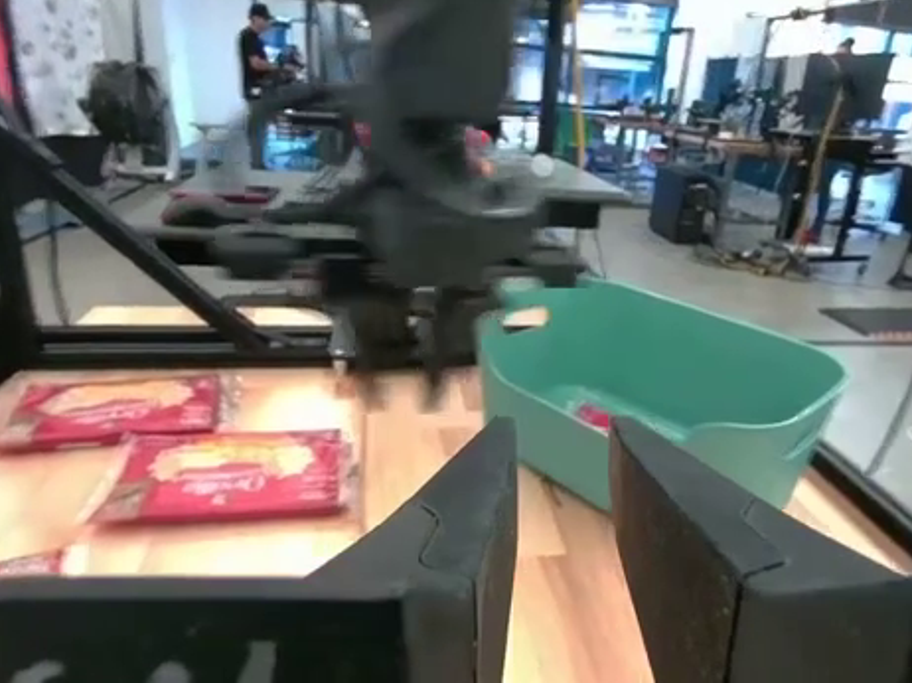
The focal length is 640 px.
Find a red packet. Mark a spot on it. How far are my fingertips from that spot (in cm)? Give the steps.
Where the fingertips would meet: at (569, 441), depth ≈ 10.9 cm
Red packet: at (212, 476), depth ≈ 46.1 cm
Forward = object depth − fingertip depth = 46.1 − 10.9 = 35.2 cm
Right of the fingertips ≈ -22.4 cm
Down from the fingertips ≈ 8.6 cm
Distance = √(forward² + right² + down²) = √(35.2² + (-22.4)² + 8.6²) = 42.6 cm
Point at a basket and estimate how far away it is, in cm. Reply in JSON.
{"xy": [628, 356], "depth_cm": 61.8}
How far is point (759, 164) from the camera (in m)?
4.68
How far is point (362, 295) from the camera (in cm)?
31.0
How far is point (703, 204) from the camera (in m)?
4.73
